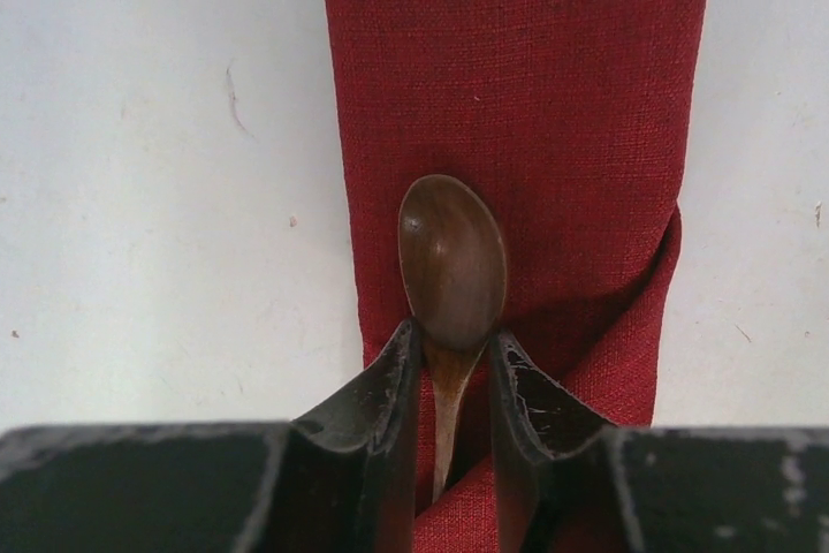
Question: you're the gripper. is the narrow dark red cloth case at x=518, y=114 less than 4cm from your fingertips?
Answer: no

